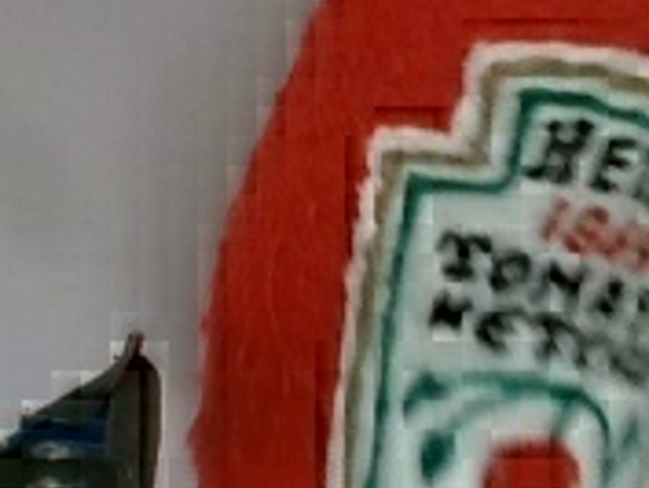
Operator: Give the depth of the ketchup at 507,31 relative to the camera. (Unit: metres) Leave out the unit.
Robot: 0.17
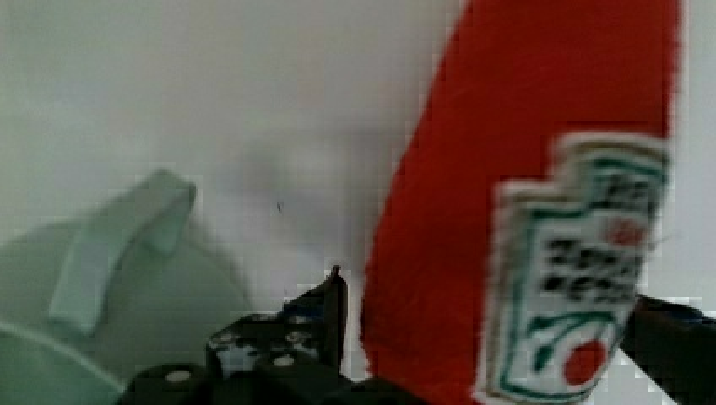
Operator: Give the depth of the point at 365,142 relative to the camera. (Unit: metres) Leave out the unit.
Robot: 0.19
